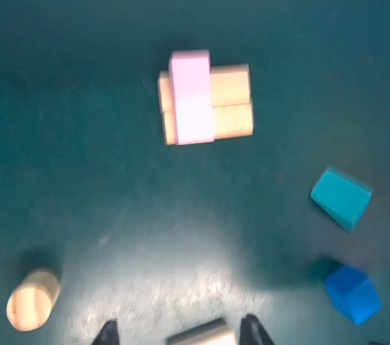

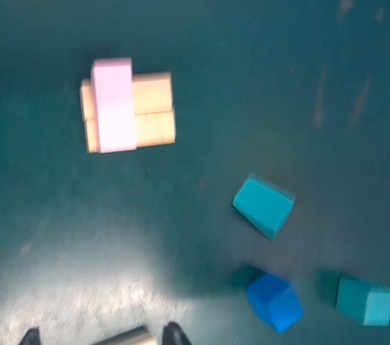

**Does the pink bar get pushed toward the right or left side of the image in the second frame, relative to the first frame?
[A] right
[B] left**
[B] left

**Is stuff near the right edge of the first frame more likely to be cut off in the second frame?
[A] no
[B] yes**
[A] no

